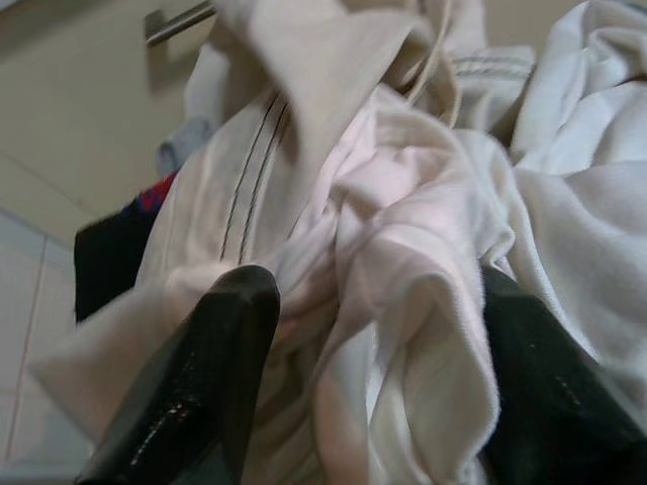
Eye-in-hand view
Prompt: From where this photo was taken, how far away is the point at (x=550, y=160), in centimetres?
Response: 14.1

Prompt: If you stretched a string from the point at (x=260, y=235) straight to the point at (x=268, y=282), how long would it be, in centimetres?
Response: 2.4

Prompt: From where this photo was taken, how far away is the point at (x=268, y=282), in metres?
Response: 0.101

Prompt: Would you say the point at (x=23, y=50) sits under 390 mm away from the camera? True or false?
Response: true

